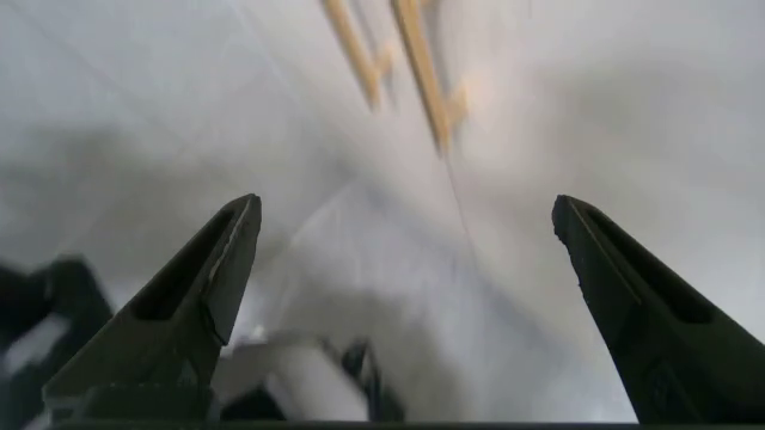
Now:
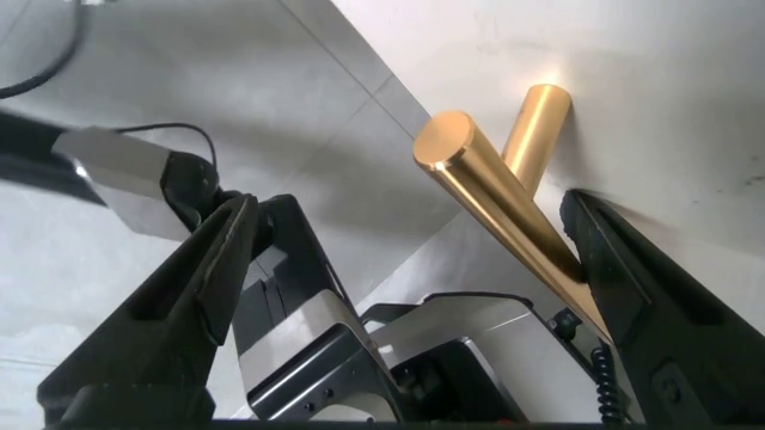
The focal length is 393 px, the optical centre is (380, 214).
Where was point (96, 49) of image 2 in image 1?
out of view
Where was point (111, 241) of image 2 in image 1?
out of view
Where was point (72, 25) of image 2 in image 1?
out of view
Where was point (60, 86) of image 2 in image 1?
out of view
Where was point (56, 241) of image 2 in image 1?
out of view
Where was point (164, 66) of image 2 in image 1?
out of view
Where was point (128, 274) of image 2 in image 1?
out of view
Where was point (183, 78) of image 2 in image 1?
out of view
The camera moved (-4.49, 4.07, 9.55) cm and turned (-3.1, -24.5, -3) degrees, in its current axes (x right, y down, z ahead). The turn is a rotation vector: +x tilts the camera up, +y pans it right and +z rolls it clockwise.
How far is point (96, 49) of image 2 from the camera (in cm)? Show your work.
Match in image 1: out of view, so can't triangulate
Estimated depth: about 47.8 cm
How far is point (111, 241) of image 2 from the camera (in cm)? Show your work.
Match in image 1: out of view, so can't triangulate
Estimated depth: about 57.2 cm
